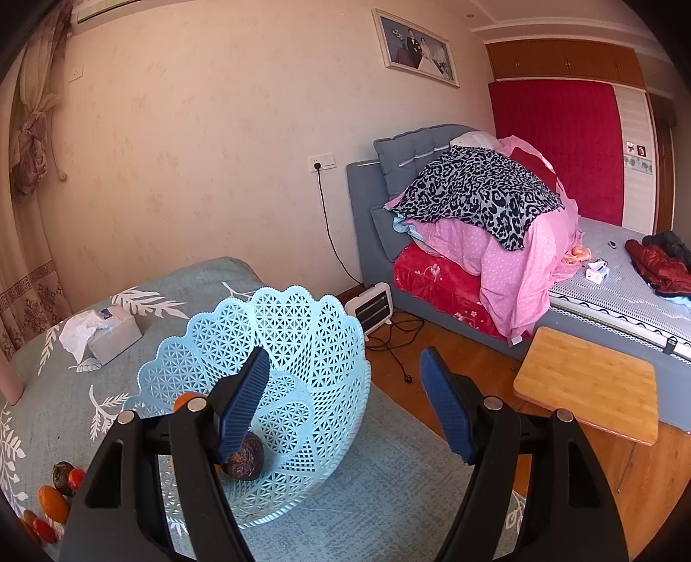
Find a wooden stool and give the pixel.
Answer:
[589,381]

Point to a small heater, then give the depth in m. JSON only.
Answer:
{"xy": [373, 305], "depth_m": 1.395}

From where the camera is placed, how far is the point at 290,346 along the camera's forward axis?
23.8 centimetres

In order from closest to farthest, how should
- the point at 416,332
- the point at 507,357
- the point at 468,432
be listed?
the point at 468,432 → the point at 507,357 → the point at 416,332

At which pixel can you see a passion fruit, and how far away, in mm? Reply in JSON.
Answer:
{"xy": [245, 463], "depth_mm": 136}

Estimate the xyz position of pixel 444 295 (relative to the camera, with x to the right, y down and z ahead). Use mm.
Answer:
(502, 57, 1242)

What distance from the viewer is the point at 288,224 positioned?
1.41 meters

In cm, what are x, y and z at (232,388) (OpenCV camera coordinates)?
(-3.8, 3.7, 8.2)

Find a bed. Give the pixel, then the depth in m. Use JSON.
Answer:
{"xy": [496, 225], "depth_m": 0.924}

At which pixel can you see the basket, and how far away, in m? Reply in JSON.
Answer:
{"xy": [302, 346], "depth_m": 0.231}

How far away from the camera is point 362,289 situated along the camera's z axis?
1.82m

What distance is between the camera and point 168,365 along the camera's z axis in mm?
213

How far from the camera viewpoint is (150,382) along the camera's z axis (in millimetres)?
189

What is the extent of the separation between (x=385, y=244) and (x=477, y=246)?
0.59 meters

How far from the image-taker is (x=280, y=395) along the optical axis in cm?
20.6

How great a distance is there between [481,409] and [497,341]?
1242 mm

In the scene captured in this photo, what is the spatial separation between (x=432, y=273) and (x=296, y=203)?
2.664ft

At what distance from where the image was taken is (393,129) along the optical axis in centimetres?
165.2

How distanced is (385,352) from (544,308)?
2.553ft

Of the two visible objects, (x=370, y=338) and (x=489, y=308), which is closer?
(x=489, y=308)

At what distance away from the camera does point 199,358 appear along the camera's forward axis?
0.770ft

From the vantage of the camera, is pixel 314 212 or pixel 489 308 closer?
pixel 489 308
